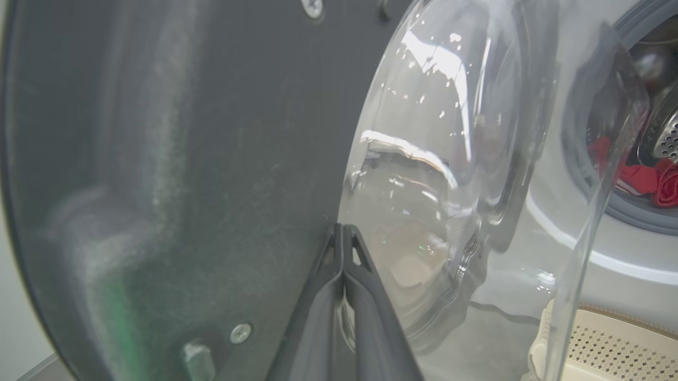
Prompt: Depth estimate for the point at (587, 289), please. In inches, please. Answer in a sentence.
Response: Relative to the camera, the point at (587, 289) sits at a depth of 17.0 in.

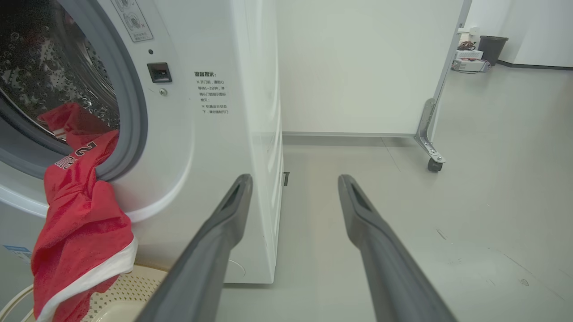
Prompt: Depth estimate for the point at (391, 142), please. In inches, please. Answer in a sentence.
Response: Relative to the camera, the point at (391, 142) sits at a depth of 42.3 in.

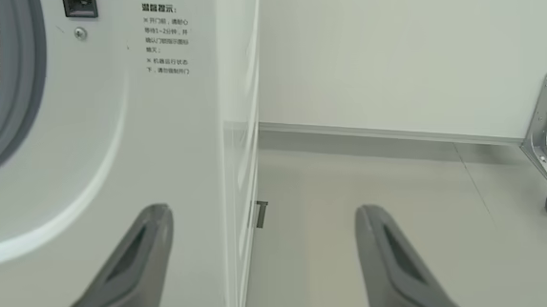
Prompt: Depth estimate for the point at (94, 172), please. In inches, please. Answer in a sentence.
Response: Relative to the camera, the point at (94, 172) sits at a depth of 15.1 in.

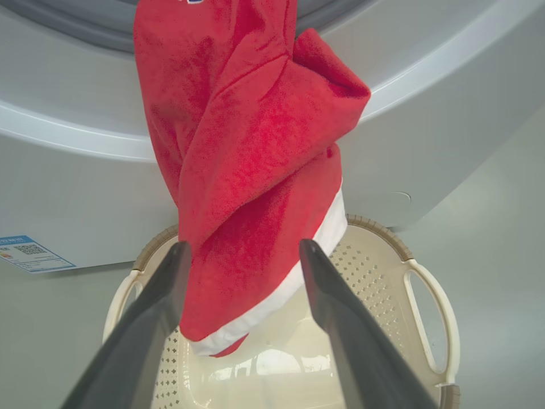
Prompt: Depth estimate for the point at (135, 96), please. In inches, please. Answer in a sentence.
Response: Relative to the camera, the point at (135, 96) sits at a depth of 7.9 in.

